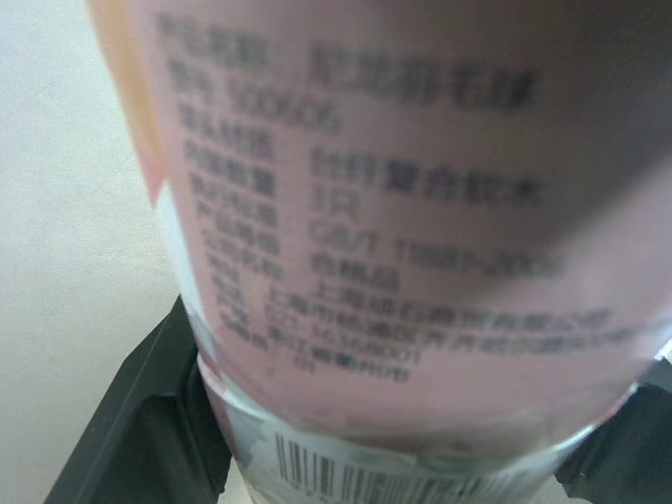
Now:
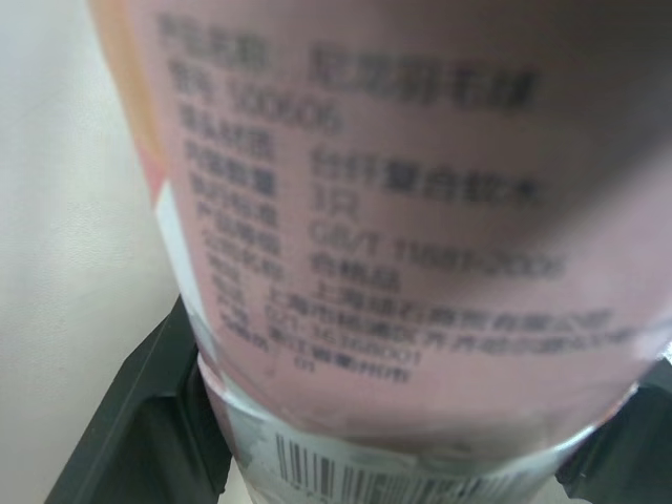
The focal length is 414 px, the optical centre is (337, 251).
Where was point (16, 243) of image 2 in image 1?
[11, 240]
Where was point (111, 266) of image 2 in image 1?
[106, 263]
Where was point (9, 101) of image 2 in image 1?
[4, 99]
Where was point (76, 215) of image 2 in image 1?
[71, 213]
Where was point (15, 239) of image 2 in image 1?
[10, 237]
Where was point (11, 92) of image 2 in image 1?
[5, 90]
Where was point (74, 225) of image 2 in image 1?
[69, 222]
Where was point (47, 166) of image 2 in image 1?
[42, 164]
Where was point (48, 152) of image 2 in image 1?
[43, 150]
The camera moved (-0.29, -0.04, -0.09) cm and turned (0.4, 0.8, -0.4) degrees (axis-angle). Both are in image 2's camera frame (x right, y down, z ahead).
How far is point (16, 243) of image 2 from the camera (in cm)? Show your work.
Same point in image 1: (11, 240)
Lens distortion: small
With the camera's turn undone = (11, 240) rotated by (-0.4, -0.8, 0.4) degrees = (2, 240)
Shift in x = 2 − 16 = -14 px
Pixels from centre = 2 − 337 = -335 px
Depth = (focal length × move right − pixels from centre × move ahead) ÷ shift = (414 × (-0.29) − (-335) × (-0.09)) ÷ (-14) = (-120.06 − 30.15) ÷ (-14) = -150.21 ÷ (-14) = 10.7 cm
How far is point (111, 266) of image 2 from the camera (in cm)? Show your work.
Same point in image 1: (106, 263)
Lens distortion: small
With the camera's turn undone = (106, 263) rotated by (-0.4, -0.8, 0.4) degrees = (98, 264)
Shift in x = 98 − 111 = -13 px
Pixels from centre = 98 − 337 = -239 px
Depth = (focal length × move right − pixels from centre × move ahead) ÷ shift = (414 × (-0.29) − (-239) × (-0.09)) ÷ (-13) = (-120.06 − 21.51) ÷ (-13) = -141.57 ÷ (-13) = 10.9 cm
